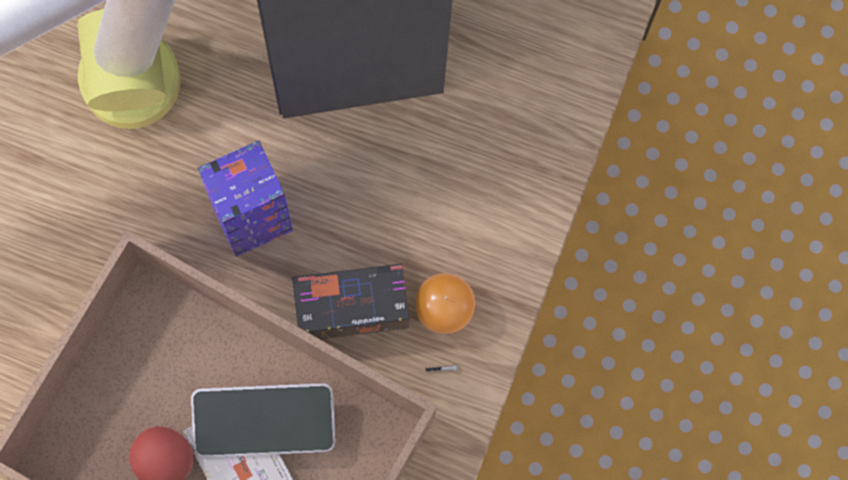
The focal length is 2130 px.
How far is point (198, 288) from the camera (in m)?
2.45
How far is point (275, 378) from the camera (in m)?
2.48
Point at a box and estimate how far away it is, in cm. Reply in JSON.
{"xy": [246, 198], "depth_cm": 231.6}
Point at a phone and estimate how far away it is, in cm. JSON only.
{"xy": [263, 420], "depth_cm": 242.5}
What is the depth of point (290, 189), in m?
2.52
